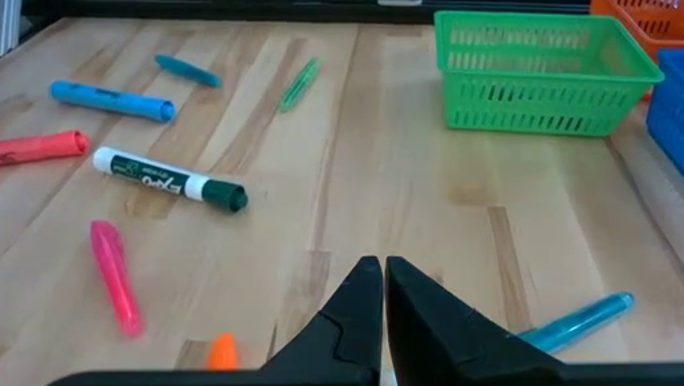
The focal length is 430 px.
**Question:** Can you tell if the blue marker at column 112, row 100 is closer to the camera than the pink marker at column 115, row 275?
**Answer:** No

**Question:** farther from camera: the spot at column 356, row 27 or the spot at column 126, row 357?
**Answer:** The spot at column 356, row 27

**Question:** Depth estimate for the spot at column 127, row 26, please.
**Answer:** 51.9 cm

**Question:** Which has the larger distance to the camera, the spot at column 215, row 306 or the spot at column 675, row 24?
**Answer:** The spot at column 675, row 24

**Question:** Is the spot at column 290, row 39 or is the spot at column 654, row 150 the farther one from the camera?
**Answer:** The spot at column 290, row 39

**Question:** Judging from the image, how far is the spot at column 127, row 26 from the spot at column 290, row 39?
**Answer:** 20.2 cm

